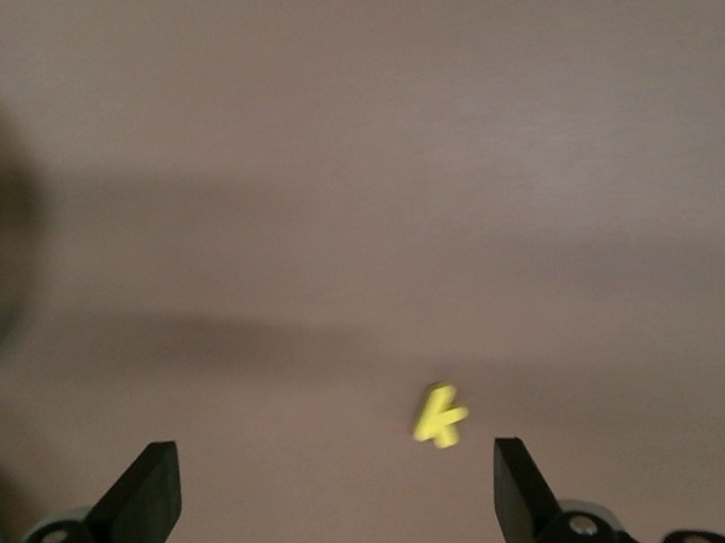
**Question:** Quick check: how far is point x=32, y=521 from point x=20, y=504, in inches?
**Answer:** 0.5 inches

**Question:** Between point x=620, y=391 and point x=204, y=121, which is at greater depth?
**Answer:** point x=620, y=391

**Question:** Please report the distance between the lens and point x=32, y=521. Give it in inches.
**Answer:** 12.0 inches

